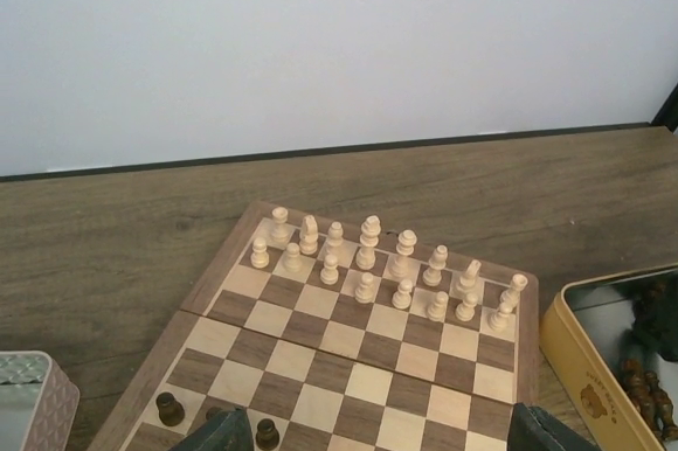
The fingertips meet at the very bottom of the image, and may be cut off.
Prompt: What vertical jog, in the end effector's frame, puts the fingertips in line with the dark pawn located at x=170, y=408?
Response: 130 mm down.

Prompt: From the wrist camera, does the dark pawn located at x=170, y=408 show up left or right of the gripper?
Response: Left.

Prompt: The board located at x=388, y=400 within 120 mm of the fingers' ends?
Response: No.

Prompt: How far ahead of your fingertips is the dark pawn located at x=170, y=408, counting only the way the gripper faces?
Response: Around 153 mm.

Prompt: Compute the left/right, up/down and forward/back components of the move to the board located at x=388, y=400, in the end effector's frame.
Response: 6 mm right / 157 mm down / 193 mm forward.

